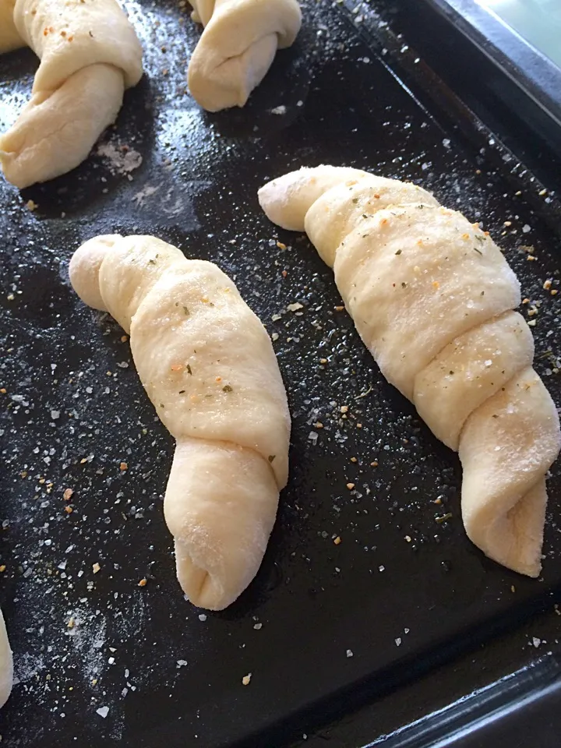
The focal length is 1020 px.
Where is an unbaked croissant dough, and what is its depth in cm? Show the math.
Location: (201, 403)
Opposite edges: (151, 238), (251, 578)
Size in pixels = √((251 - 151)² + (578 - 238)²) = 354 px
Real size ≈ 10.8 cm
Distance from the camera = focal length × real size / size in pixels = 1020 × 10.8 / 354 = 31.1 cm
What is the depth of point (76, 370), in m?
0.354
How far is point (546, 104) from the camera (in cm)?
35.2
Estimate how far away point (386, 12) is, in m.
0.411
